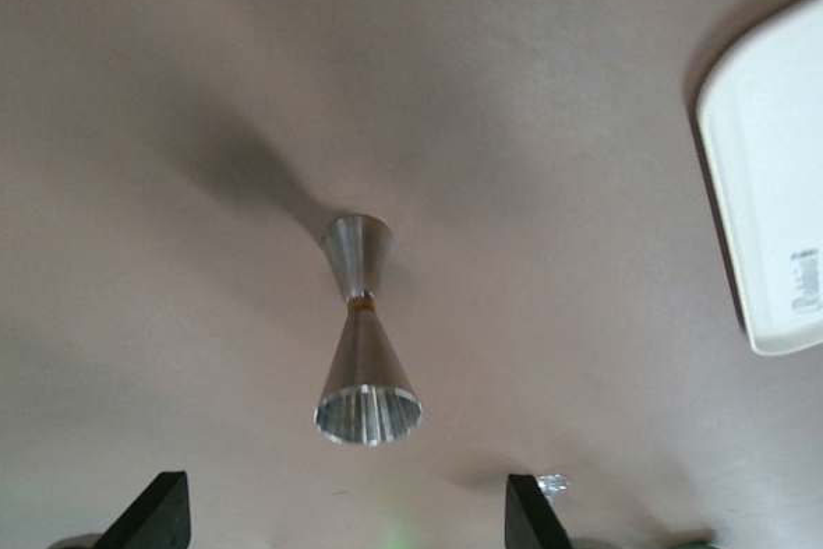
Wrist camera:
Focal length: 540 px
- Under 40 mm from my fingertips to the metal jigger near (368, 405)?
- no
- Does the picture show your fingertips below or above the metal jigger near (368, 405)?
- below
